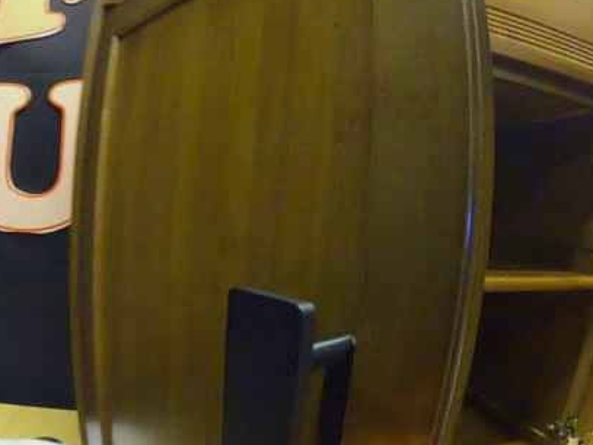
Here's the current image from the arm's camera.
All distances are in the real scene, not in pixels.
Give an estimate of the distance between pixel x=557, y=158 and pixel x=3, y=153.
The real-world distance between pixel x=557, y=158 and pixel x=3, y=153 is approximately 35.6 in.
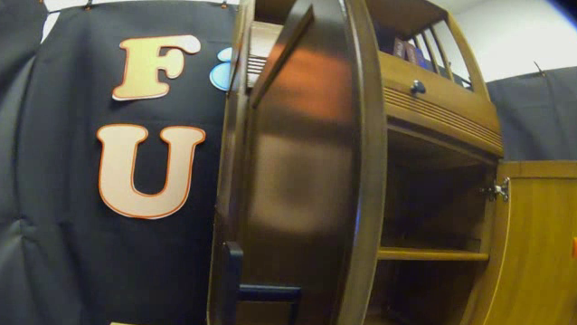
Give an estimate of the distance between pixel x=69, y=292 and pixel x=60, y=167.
The real-world distance between pixel x=69, y=292 and pixel x=60, y=167 is approximately 18.4 in.
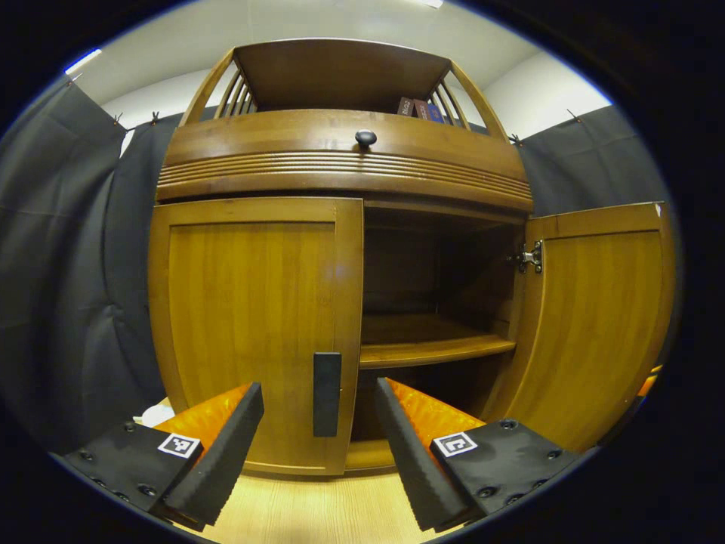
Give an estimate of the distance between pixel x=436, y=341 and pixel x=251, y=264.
The real-world distance between pixel x=436, y=341 and pixel x=251, y=264 is approximately 12.5 in.
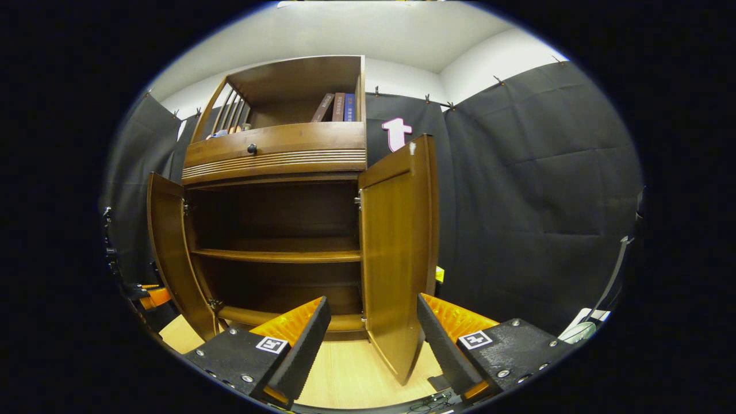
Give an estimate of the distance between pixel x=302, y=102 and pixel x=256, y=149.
The real-world distance between pixel x=302, y=102 and pixel x=256, y=149 is approximately 25.2 in.
